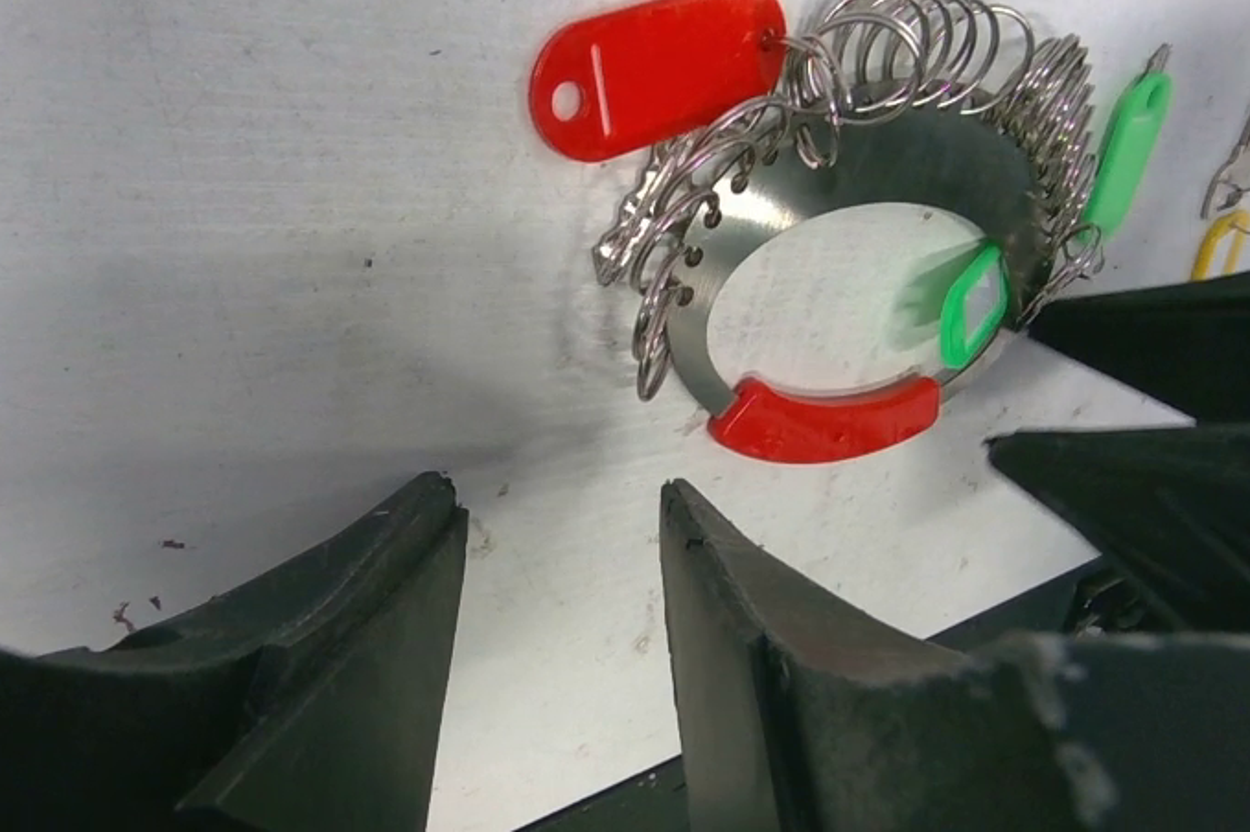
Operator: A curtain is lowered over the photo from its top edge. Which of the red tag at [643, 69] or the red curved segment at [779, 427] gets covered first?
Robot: The red tag.
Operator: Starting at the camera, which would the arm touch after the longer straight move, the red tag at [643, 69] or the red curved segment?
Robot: The red curved segment.
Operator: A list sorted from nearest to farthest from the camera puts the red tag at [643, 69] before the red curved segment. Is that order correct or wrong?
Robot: Correct.
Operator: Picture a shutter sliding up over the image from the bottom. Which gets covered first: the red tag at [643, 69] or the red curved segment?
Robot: The red curved segment.
